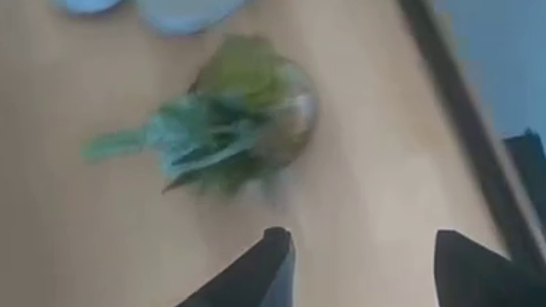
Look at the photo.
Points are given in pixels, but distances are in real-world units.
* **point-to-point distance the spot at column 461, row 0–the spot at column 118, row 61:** 51.8 inches
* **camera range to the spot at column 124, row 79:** 17.9 inches
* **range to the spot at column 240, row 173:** 13.4 inches
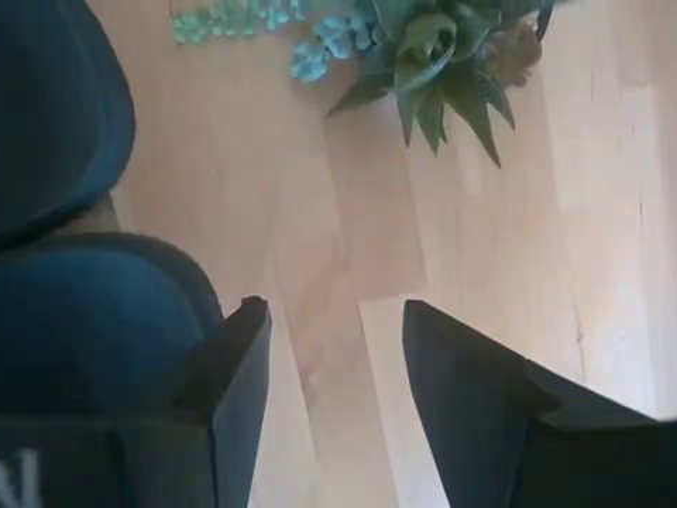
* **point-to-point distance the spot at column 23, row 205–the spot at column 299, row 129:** 7.8 inches
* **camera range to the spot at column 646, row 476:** 1.7 inches
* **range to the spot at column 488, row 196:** 12.0 inches
